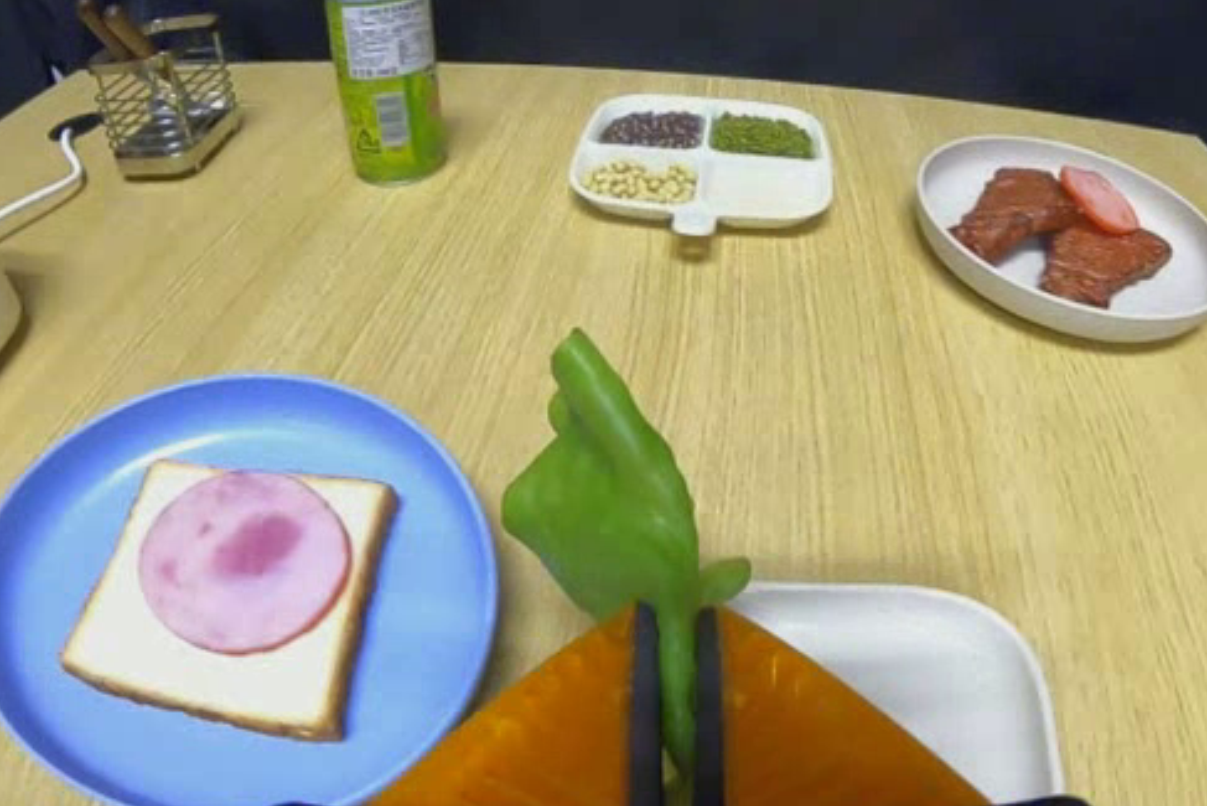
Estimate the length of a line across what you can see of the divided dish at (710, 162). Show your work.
Physical span: about 16.3 cm
Edge pixels: (571, 158), (833, 177)
Span in the image = sqrt((833 - 571)^2 + (177 - 158)^2) = 263 px
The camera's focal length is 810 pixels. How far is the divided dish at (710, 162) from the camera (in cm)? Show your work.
Depth = focal length * physical span / span in the image = 810 * 16.3 / 263 = 50.2 cm
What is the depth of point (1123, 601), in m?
0.26
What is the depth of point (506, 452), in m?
0.32
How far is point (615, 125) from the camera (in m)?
0.55
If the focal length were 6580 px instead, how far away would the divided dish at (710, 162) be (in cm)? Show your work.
Depth = focal length * physical span / span in the image = 6580 * 16.3 / 263 = 407.8 cm
